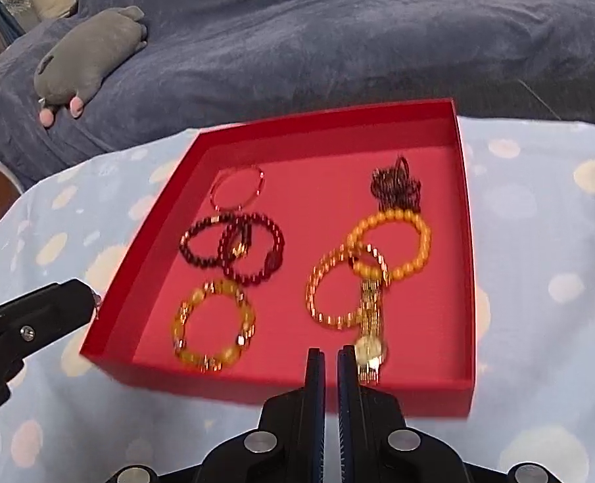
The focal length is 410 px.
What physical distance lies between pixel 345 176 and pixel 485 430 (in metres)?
0.234

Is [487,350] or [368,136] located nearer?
[487,350]

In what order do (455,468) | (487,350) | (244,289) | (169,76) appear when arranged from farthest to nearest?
(169,76)
(244,289)
(487,350)
(455,468)

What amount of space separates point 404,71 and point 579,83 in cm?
45.2

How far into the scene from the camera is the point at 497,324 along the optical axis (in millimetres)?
215

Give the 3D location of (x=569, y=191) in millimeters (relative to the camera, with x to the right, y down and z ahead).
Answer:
(206, -41, 261)

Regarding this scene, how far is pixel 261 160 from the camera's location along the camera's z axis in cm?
39.1

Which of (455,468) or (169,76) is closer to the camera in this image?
(455,468)

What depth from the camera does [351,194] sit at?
32.7cm

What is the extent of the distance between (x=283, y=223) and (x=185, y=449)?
7.37 inches

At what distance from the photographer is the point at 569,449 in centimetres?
15.0

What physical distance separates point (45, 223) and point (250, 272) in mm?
380

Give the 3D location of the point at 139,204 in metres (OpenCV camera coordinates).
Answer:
(-0.177, -0.042, 0.431)

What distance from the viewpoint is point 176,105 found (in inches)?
35.56

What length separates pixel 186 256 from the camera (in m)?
0.332

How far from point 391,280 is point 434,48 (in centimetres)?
66.4

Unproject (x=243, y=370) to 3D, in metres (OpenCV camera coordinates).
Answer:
(-0.035, 0.081, 0.248)

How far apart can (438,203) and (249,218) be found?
0.151m

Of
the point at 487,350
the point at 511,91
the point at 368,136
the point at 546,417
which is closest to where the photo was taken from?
the point at 546,417

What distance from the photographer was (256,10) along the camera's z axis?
1.068m

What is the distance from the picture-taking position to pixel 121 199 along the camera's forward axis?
1.491ft

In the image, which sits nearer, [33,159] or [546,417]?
[546,417]

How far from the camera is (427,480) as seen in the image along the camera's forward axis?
6.2cm
